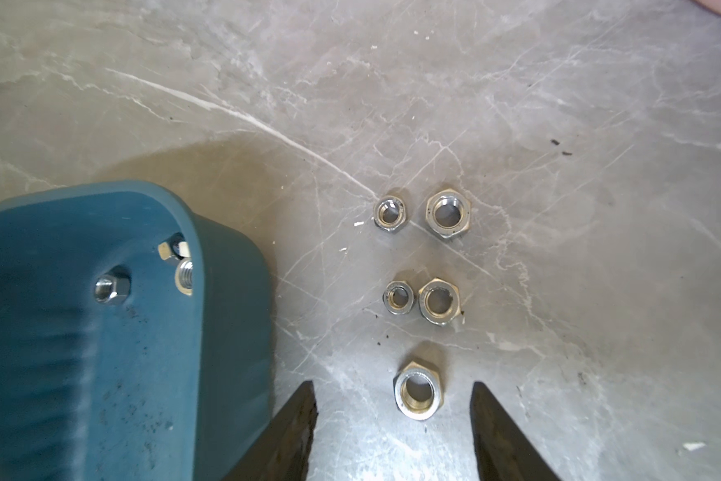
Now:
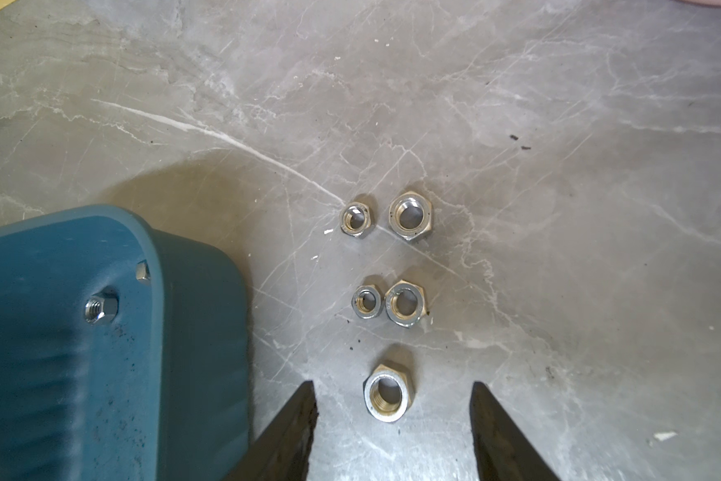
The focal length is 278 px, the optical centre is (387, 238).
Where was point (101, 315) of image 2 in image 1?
[113, 295]
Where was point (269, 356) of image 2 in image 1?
[291, 347]
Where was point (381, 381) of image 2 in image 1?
[410, 379]
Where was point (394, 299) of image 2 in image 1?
[427, 296]
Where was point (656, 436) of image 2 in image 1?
[685, 446]
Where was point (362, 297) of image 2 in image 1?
[393, 293]
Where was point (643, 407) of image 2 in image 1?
[673, 417]
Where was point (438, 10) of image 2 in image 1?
[481, 7]
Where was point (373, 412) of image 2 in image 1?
[403, 409]
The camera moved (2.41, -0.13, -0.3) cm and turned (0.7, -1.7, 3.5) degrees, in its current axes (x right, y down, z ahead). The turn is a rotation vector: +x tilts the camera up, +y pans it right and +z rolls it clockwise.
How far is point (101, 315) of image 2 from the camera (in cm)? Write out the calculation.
Same point in image 1: (113, 295)
Lens distortion: small
With the camera's turn undone = (113, 295) rotated by (-0.7, 1.7, -3.5) degrees = (132, 313)
Disparity in x = 132 - 101 = 31 px
Pixels from centre = 132 - 387 = -255 px
Depth = (focal length * move right - pixels from centre * move ahead) / disparity = (278 * 2.41 - (-255) * (-0.3)) / 31 = (669.98 - 76.5) / 31 = 593.48 / 31 = 19.1 cm
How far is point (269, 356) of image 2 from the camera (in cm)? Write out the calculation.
Same point in image 1: (291, 347)
Lens distortion: small, but non-square pixels can throw off triangulation
Depth ≈ 17.1 cm
